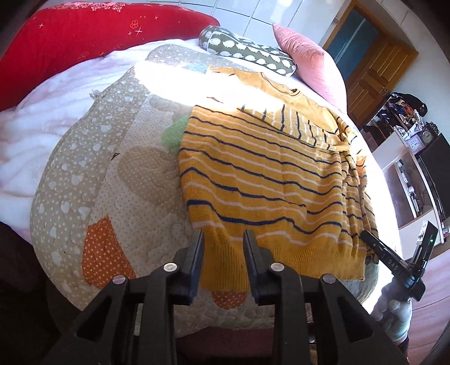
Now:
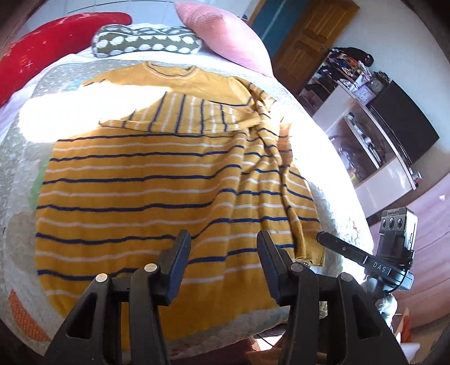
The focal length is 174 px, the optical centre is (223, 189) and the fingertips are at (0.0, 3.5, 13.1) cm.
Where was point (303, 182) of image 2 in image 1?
[370, 202]
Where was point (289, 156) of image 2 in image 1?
[365, 180]
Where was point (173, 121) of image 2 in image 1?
[296, 130]
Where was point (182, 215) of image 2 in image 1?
[309, 196]
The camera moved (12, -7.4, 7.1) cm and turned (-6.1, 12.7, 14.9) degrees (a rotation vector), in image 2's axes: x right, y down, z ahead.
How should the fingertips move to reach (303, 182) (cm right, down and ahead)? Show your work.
Same point in image 1: (370, 202)
Lens distortion: too large to triangulate
Depth by eye ~ 29.7 cm
Right of the camera ~ 14.8 cm
Down from the camera ~ -1.2 cm
From the fingertips = (right, down, depth) - fingertips = (14.8, -1.2, 29.7) - (0.0, 3.5, 13.1) = (14.8, -4.7, 16.6) cm
Between the fingers? no
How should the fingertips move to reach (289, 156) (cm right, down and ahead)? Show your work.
Same point in image 1: (365, 180)
Lens distortion: too large to triangulate
Depth by eye ~ 29.6 cm
Right of the camera ~ 11.9 cm
Down from the camera ~ -5.9 cm
From the fingertips = (right, down, depth) - fingertips = (11.9, -5.9, 29.6) - (0.0, 3.5, 13.1) = (11.9, -9.4, 16.5) cm
Between the fingers? no
